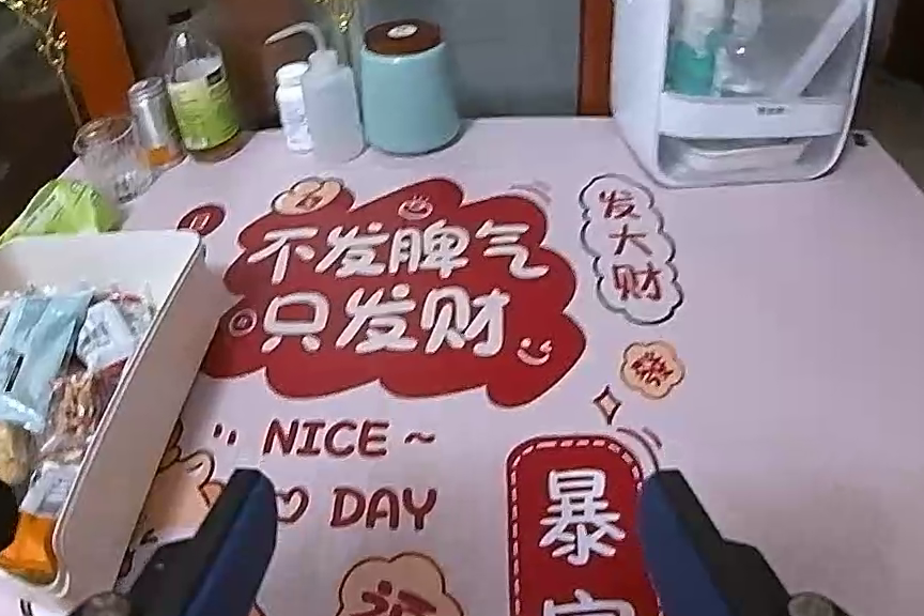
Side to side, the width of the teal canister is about 10.2 centimetres.
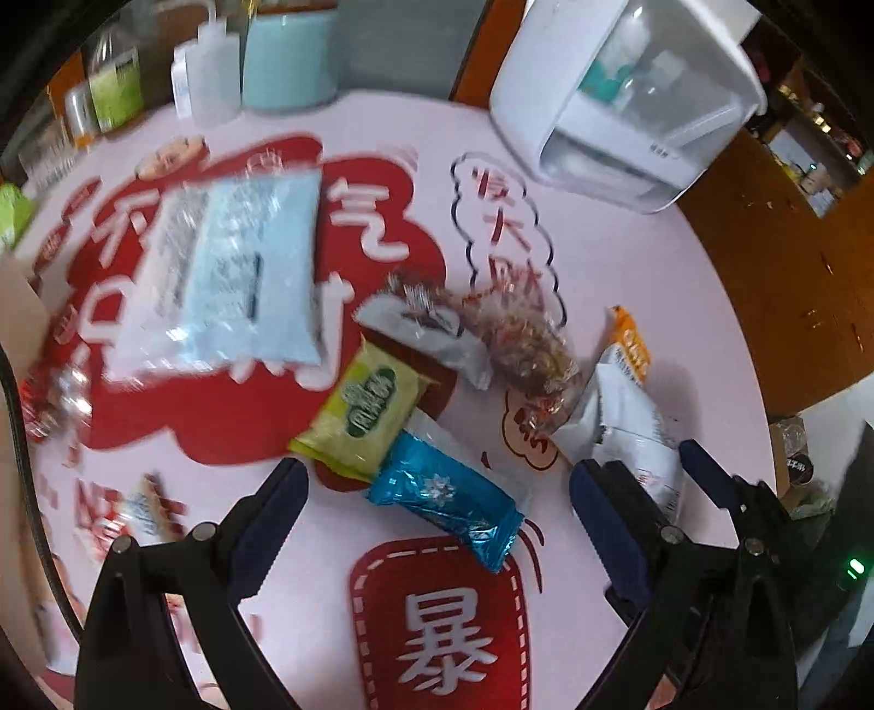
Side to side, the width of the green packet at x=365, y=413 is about 3.7 centimetres.
